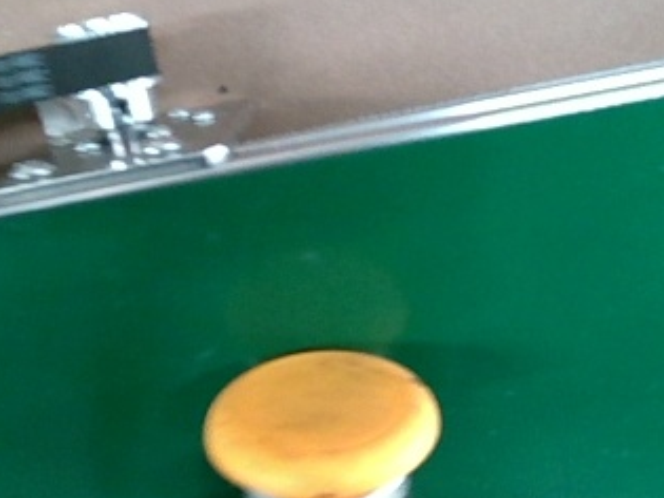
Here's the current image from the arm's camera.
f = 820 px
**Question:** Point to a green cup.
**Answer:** no green cup visible

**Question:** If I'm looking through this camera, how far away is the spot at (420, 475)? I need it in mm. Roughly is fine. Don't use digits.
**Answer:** one hundred sixty-one millimetres

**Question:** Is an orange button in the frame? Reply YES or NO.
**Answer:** YES

